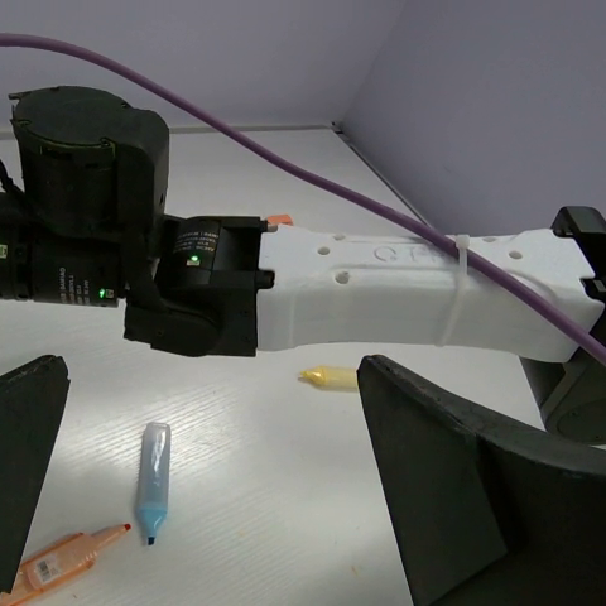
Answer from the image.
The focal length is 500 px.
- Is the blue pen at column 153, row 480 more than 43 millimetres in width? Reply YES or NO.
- NO
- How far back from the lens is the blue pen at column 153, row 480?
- 41 centimetres
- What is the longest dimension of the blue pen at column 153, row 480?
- 10 centimetres
